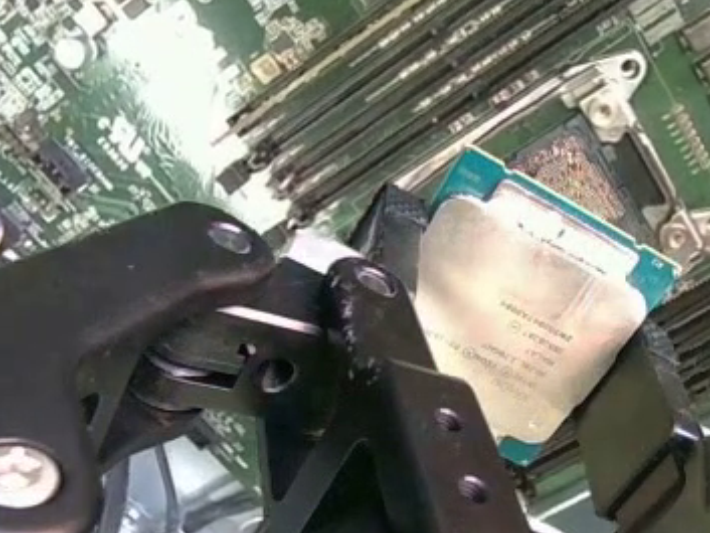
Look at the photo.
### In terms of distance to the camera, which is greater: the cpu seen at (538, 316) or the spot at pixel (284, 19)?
The spot at pixel (284, 19).

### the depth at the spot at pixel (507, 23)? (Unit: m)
0.223 m.

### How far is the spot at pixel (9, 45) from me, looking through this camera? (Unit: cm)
24.7 cm.

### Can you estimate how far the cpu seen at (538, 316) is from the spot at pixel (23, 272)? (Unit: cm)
8.7 cm.

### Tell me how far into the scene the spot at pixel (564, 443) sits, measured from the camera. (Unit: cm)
27.3 cm.

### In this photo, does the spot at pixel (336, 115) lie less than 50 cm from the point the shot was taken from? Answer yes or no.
Yes.

